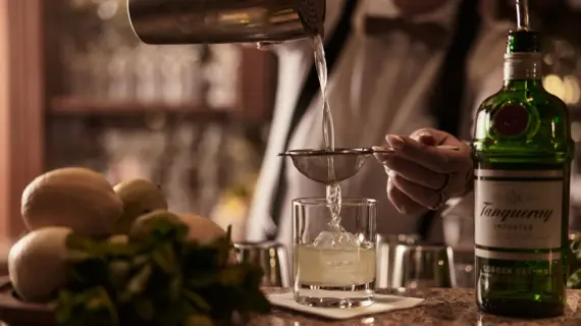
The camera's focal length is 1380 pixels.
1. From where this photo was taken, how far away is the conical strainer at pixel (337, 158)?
Approximately 4.5 ft.
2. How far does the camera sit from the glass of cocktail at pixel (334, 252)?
Approximately 4.3 ft.
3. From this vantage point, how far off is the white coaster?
Approximately 4.3 ft.
